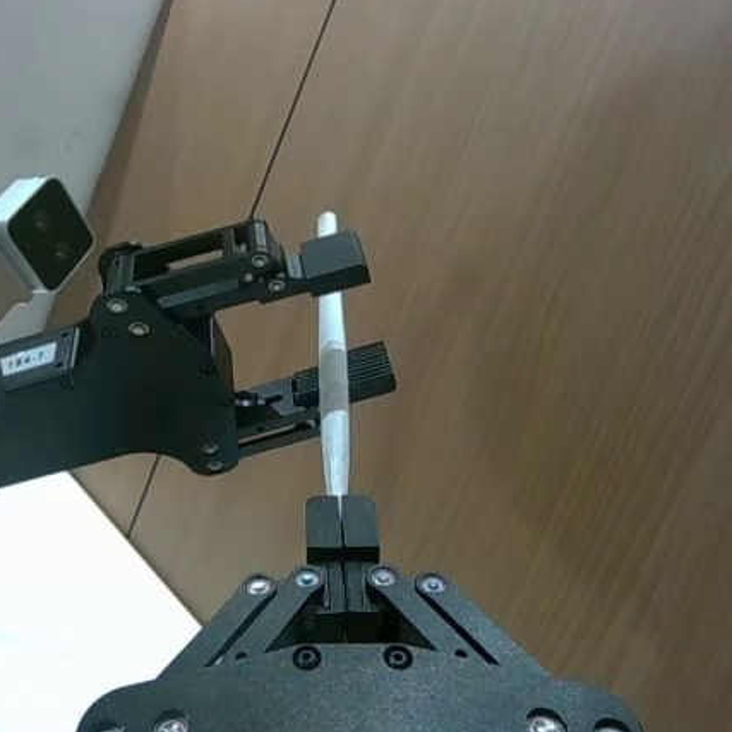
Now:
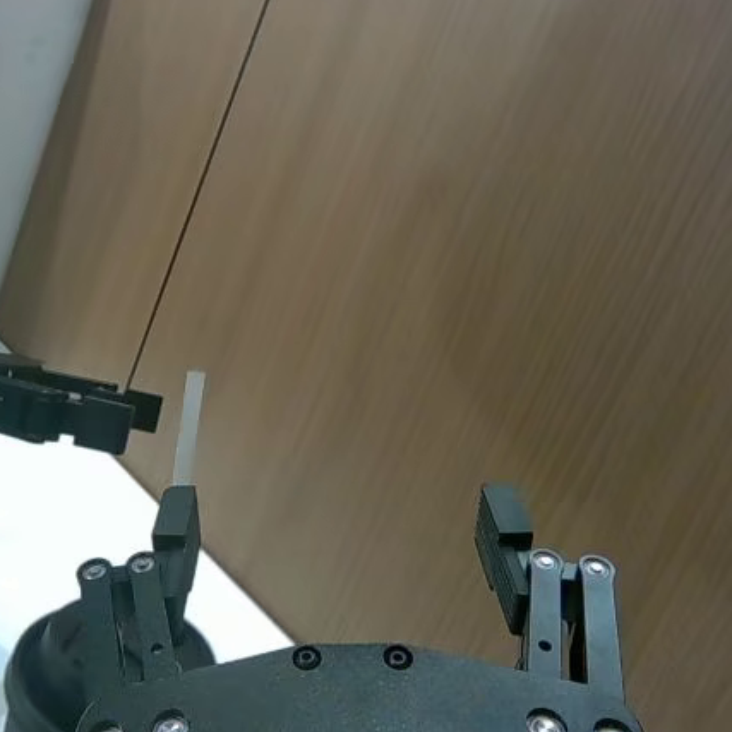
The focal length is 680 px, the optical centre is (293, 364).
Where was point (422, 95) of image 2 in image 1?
[454, 183]
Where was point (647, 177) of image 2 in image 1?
[695, 268]
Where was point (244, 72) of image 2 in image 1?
[274, 161]
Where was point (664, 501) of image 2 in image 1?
out of view
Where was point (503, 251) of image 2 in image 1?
[542, 342]
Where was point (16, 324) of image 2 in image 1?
hidden
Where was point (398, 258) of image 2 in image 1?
[432, 347]
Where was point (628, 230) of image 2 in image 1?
[677, 323]
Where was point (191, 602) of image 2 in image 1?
hidden
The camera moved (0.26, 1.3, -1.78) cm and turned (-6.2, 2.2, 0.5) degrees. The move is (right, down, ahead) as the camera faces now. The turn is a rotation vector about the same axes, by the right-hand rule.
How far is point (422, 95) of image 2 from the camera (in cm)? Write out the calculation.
Same point in image 1: (454, 183)
Lens distortion: small
Corrected for the turn = (454, 183) rotated by (6.2, -2.2, -0.5) degrees = (430, 102)
Parallax in x = 430 - 422 = 8 px, too small to triangulate
Estimated depth ≈ 50.5 cm
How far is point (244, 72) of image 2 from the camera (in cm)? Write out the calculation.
Same point in image 1: (274, 161)
Lens distortion: small
Corrected for the turn = (274, 161) rotated by (6.2, -2.2, -0.5) degrees = (244, 78)
Parallax in y = 78 - 72 = 6 px, too small to triangulate
Estimated depth ≈ 65.1 cm
